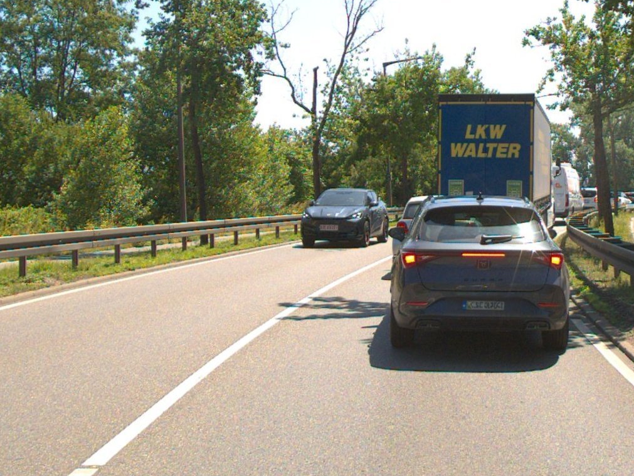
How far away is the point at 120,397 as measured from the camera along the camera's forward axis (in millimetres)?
7566

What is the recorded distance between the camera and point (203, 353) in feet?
31.5

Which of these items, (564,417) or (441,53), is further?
(441,53)

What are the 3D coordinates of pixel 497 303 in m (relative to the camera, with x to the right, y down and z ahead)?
(1.59, 0.55, 8.88)

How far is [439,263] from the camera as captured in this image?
902 centimetres

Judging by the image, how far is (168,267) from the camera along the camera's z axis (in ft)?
66.6

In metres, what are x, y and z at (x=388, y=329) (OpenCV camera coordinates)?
(0.80, 0.97, 11.37)

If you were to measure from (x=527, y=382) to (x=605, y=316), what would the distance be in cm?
400

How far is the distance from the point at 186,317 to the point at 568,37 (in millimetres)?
14765

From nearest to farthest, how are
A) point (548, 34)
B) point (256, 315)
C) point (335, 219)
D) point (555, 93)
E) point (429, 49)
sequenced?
1. point (256, 315)
2. point (548, 34)
3. point (555, 93)
4. point (335, 219)
5. point (429, 49)

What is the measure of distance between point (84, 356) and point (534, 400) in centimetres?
424

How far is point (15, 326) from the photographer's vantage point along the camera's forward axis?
11.4m

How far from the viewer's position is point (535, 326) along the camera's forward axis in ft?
29.3

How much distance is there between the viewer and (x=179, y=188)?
40481 millimetres

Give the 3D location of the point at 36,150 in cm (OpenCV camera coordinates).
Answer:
(-1120, -335, 4152)

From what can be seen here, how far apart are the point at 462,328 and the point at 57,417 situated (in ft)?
11.9

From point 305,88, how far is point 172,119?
22.5ft

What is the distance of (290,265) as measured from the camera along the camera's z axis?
2100 cm

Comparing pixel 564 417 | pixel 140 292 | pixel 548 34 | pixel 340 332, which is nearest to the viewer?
pixel 564 417

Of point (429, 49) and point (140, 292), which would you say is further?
point (429, 49)

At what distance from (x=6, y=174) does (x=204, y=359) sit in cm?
3518

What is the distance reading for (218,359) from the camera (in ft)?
30.2

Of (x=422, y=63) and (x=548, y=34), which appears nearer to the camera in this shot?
(x=548, y=34)
